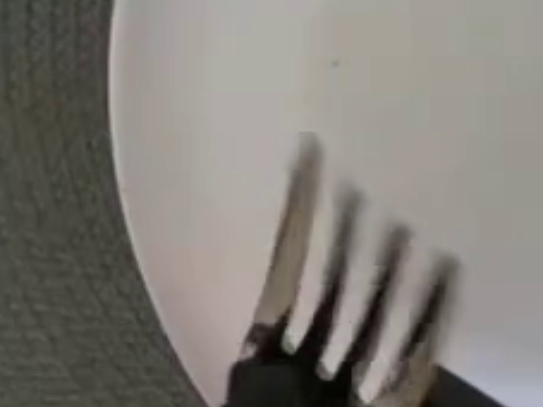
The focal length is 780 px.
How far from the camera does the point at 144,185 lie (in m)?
0.172

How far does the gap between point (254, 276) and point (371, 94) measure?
47 mm

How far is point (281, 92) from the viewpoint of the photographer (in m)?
0.165

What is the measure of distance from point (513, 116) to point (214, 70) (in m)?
0.063

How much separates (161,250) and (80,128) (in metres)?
0.032

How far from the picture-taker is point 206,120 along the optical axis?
168 millimetres

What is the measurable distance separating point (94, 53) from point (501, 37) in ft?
0.282

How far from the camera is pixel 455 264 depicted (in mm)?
165

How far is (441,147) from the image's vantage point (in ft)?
0.533

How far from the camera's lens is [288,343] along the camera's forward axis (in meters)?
0.114

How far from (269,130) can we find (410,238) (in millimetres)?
38

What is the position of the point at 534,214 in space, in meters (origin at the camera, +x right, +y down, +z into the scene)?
(0.055, 0.002, 0.162)

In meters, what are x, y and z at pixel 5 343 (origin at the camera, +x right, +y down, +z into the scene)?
(-0.063, 0.034, 0.183)

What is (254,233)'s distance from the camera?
0.557 ft

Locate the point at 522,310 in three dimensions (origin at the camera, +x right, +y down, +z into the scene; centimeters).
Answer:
(5.4, 2.3, 16.4)

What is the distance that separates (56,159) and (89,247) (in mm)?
21

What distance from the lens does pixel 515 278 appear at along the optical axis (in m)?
0.164

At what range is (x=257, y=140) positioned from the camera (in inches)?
6.58
